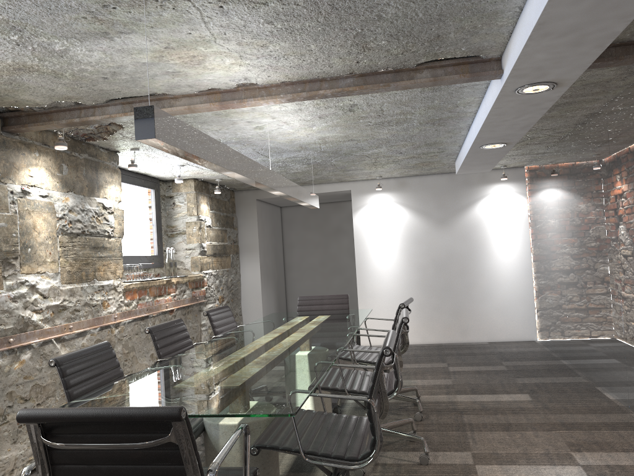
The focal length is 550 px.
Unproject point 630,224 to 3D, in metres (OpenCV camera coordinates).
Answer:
(2.05, -0.09, 3.59)

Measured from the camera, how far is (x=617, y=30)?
7.05ft

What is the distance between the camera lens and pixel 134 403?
78.2 inches

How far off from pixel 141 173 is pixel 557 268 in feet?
14.2

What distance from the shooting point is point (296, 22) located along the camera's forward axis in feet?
7.29

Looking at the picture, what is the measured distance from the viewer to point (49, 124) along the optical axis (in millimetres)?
3212

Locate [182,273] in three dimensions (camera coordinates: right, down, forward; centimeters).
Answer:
(-150, 40, 613)

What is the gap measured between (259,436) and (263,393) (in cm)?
37

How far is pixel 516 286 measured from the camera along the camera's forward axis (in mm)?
6798

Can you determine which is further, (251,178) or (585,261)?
(585,261)

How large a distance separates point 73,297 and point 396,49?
273 centimetres

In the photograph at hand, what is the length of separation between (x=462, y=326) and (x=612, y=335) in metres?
2.87

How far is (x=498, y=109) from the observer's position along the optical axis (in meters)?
3.29

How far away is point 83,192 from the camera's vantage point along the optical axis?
4.02m

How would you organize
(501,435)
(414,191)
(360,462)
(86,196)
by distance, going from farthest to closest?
(414,191)
(86,196)
(501,435)
(360,462)

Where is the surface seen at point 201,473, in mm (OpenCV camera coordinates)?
(-312, 635, 1485)

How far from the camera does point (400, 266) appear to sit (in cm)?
705

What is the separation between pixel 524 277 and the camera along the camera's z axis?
6.78 m

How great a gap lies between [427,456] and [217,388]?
4.95 feet

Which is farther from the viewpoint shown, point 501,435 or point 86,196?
point 86,196

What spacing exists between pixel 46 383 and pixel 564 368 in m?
4.41

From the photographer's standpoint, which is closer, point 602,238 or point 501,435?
point 501,435

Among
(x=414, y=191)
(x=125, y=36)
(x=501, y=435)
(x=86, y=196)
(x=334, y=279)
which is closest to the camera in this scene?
(x=125, y=36)
